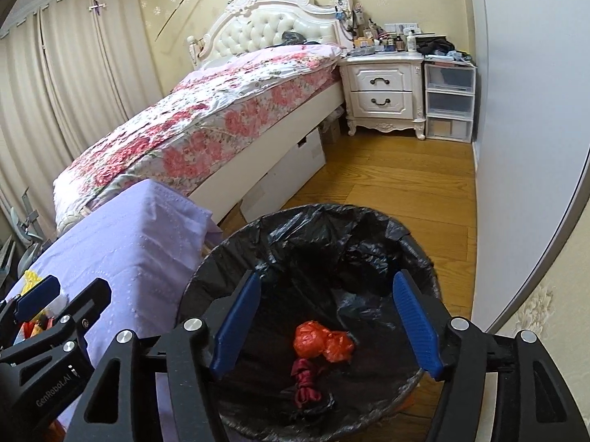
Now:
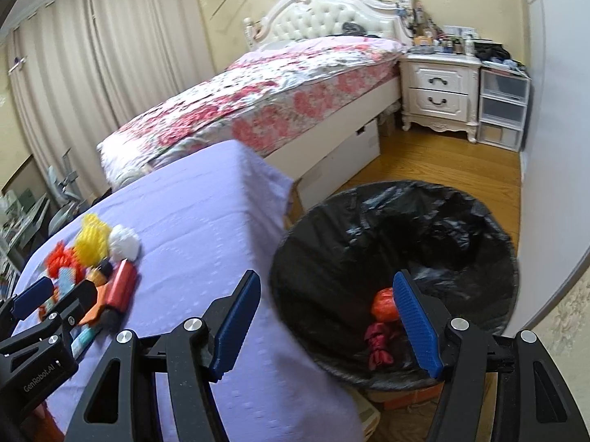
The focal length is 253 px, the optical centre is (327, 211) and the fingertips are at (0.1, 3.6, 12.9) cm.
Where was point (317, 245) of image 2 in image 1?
[223, 285]
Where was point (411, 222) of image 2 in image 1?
[323, 250]
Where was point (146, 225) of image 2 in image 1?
[72, 278]
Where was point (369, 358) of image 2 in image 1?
[295, 395]
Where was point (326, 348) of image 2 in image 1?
[241, 391]
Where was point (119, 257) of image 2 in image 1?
[50, 314]
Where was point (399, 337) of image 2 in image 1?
[327, 372]
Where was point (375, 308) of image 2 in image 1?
[295, 344]
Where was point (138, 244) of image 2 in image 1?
[65, 300]
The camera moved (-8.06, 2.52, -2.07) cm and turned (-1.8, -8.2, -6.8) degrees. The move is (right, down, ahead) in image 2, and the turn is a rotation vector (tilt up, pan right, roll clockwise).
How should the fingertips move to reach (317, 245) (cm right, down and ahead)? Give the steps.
Same point in image 1: (223, 285)
Lens distortion: too large to triangulate
Estimated depth ≈ 31.6 cm
Right of the camera = (x - centre x) · depth / focal length = (317 - 327) · 31.6 / 253 = -1.2 cm
Down from the camera = (y - centre y) · depth / focal length = (245 - 211) · 31.6 / 253 = 4.2 cm
From the fingertips = (right, down, depth) - fingertips = (-1.2, 4.2, 31.6) - (0.1, 3.6, 12.9) = (-1.3, 0.6, 18.7) cm
Between the fingers? no
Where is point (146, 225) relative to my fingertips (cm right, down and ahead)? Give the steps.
Same point in image 1: (72, 278)
Lens distortion: too large to triangulate
Estimated depth ≈ 25.5 cm
Right of the camera ≈ -22.6 cm
Down from the camera ≈ 1.7 cm
From the fingertips = (right, down, depth) - fingertips = (-22.6, 1.7, 25.5) - (0.1, 3.6, 12.9) = (-22.7, -1.9, 12.6) cm
Between the fingers? no
